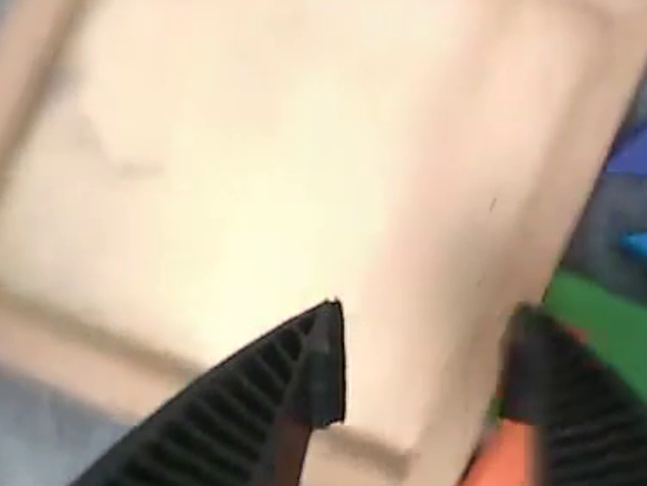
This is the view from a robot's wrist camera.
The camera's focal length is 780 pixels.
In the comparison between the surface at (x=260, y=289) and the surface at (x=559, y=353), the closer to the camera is the surface at (x=559, y=353).
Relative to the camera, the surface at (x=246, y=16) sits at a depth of 17 cm.
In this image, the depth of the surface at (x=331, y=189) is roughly 17 cm.
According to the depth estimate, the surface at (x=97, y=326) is 17 cm from the camera.
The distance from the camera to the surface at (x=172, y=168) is 17 cm.
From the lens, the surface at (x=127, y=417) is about 17 cm away.
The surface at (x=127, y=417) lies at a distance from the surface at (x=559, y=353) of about 10 cm.
